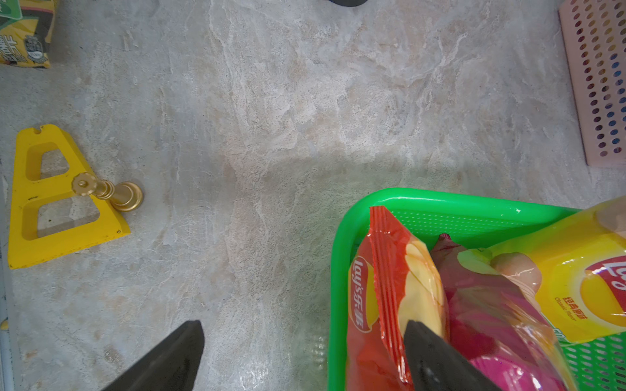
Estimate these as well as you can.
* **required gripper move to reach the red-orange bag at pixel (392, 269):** right: 47 mm, up: 7 mm, forward: 27 mm
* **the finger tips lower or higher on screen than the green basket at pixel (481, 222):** lower
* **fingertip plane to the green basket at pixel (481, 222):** 136 mm
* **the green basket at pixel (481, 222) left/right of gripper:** right
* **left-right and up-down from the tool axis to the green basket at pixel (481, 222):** right: 188 mm, down: 32 mm
